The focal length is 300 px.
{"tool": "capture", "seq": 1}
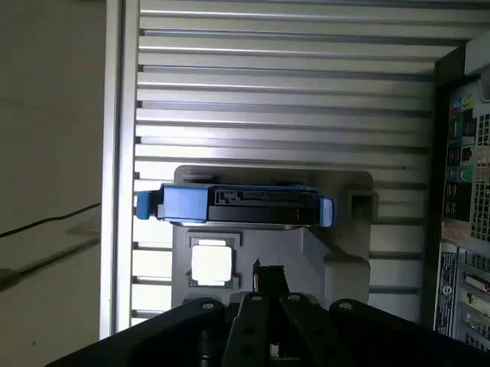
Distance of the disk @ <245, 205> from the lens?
Judging by eye, the disk @ <245, 205> is 18.1 cm from the camera.
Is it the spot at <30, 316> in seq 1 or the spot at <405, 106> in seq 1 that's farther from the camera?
Out of the spot at <30, 316> in seq 1 and the spot at <405, 106> in seq 1, the one further from the camera is the spot at <30, 316> in seq 1.
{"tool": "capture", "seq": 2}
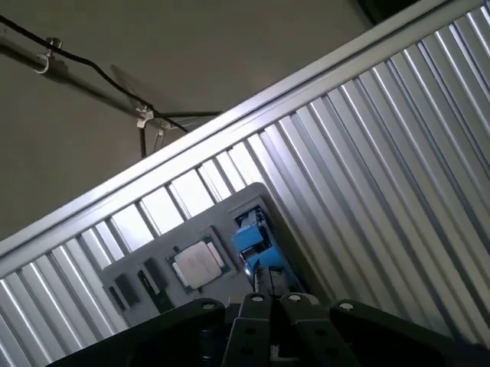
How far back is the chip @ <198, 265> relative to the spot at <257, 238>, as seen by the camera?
Measured from the camera, the chip @ <198, 265> sits behind the spot at <257, 238> by 14.4 cm.
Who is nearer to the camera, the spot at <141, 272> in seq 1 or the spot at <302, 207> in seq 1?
Between the spot at <302, 207> in seq 1 and the spot at <141, 272> in seq 1, the nearer to the camera turns out to be the spot at <302, 207> in seq 1.
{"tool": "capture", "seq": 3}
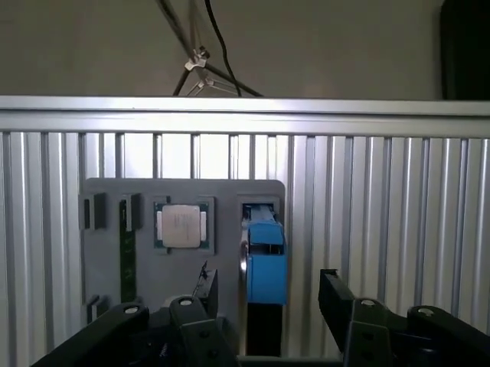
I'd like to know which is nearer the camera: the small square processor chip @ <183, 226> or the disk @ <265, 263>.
The nearer to the camera, of the small square processor chip @ <183, 226> and the disk @ <265, 263>, is the disk.
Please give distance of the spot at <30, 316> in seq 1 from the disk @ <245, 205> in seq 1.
The distance separating the spot at <30, 316> in seq 1 and the disk @ <245, 205> in seq 1 is roughly 139.5 cm.
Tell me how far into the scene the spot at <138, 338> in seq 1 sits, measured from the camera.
From the lens, the spot at <138, 338> in seq 1 is about 8.0 cm away.
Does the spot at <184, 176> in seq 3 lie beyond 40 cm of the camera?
Nope.
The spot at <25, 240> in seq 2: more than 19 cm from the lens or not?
Yep.
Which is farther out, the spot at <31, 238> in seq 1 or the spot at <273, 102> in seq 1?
Of the spot at <31, 238> in seq 1 and the spot at <273, 102> in seq 1, the more distant from the viewpoint is the spot at <31, 238> in seq 1.
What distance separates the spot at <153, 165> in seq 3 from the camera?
Relative to the camera, the spot at <153, 165> in seq 3 sits at a depth of 31.2 cm.
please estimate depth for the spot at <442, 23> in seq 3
The range from the camera to the spot at <442, 23> in seq 3 is 106.3 cm.
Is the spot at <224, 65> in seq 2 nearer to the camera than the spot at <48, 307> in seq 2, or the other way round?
From the camera's viewpoint, the closer of the spot at <48, 307> in seq 2 and the spot at <224, 65> in seq 2 is the spot at <48, 307> in seq 2.
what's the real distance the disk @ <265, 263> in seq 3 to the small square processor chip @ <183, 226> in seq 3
Straight-line distance, the disk @ <265, 263> in seq 3 to the small square processor chip @ <183, 226> in seq 3: 15.5 cm.
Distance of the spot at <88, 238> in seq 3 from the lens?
The spot at <88, 238> in seq 3 lies at roughly 31.0 cm from the camera.
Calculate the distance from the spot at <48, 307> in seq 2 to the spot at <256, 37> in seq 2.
distance from the spot at <48, 307> in seq 2 to the spot at <256, 37> in seq 2 is roughly 107.3 cm
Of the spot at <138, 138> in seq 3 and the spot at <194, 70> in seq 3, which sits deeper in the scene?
Seen from the camera, of the spot at <138, 138> in seq 3 and the spot at <194, 70> in seq 3 the further one is the spot at <194, 70> in seq 3.
